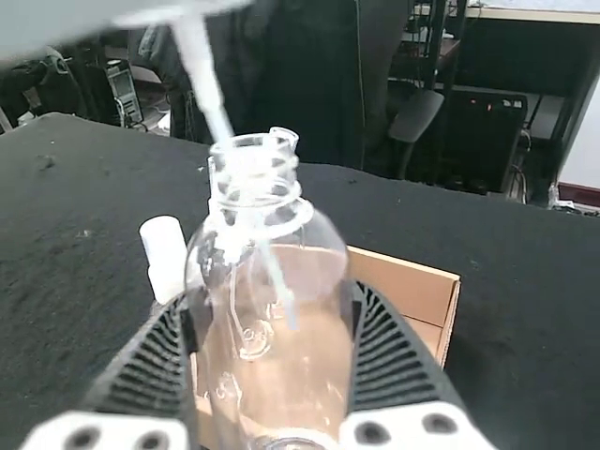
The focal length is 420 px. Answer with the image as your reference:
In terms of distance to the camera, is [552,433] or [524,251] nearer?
[552,433]

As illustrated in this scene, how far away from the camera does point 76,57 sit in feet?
4.385

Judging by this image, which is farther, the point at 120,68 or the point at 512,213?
the point at 120,68

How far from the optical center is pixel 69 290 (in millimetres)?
368

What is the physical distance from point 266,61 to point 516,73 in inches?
43.41

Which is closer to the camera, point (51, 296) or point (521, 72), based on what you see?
point (51, 296)

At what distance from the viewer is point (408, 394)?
3.32 inches

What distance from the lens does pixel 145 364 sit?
94 millimetres

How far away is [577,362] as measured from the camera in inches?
11.02

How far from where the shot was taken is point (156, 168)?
517 millimetres

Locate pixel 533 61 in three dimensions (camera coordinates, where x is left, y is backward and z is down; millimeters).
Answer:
(-760, -1354, -508)

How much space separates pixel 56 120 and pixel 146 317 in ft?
1.513

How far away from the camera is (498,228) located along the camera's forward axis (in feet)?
1.265

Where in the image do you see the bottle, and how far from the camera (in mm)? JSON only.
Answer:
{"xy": [263, 282], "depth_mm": 108}

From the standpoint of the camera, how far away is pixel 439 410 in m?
0.078

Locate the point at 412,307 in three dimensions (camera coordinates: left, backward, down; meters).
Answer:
(-0.085, -0.308, 0.062)

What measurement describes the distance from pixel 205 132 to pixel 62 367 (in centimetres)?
45.8

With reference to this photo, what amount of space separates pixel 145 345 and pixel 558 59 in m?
1.611
